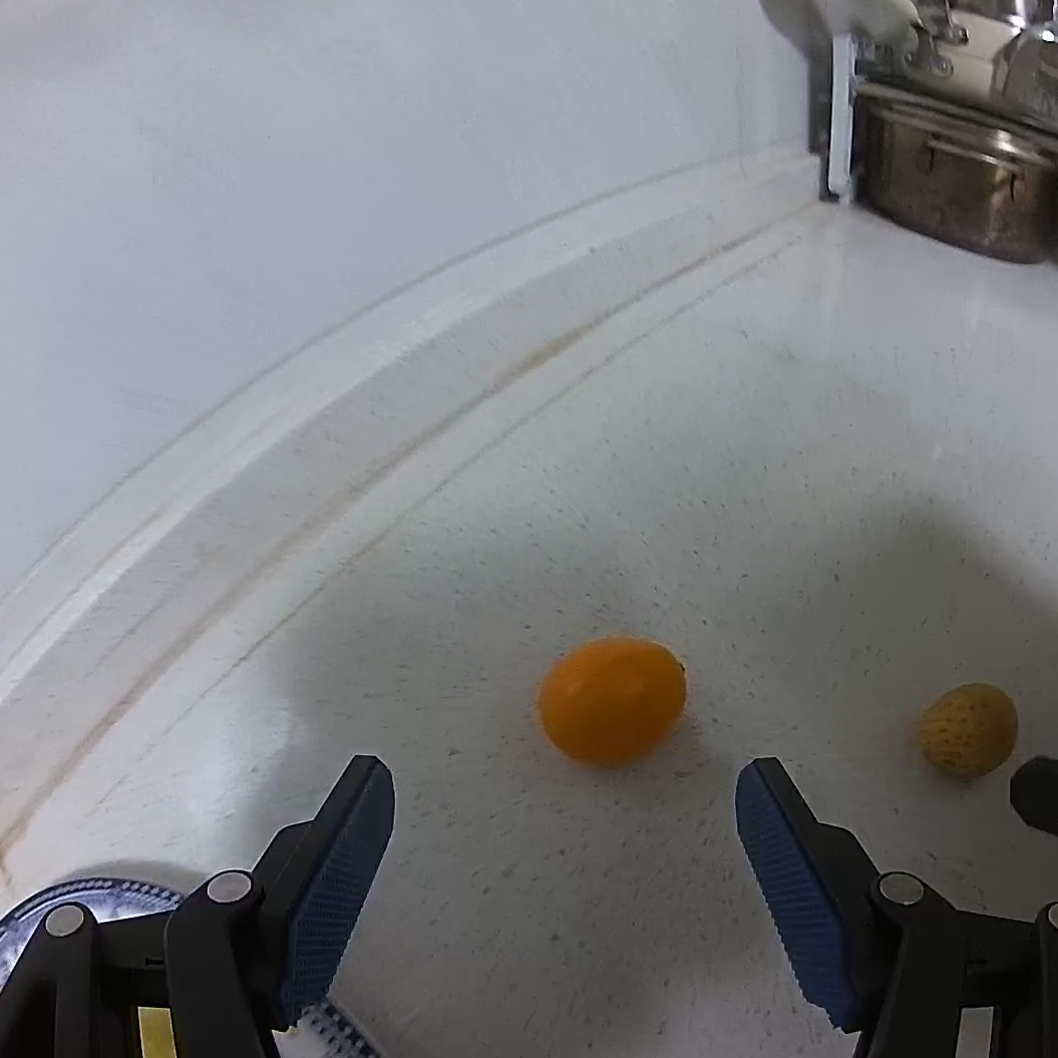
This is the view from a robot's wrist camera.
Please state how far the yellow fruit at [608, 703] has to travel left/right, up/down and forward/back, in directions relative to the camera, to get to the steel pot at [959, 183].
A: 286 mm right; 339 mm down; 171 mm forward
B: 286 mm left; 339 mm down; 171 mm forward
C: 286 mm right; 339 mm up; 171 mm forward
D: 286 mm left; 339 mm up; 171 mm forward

C

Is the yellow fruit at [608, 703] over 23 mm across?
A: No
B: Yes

B

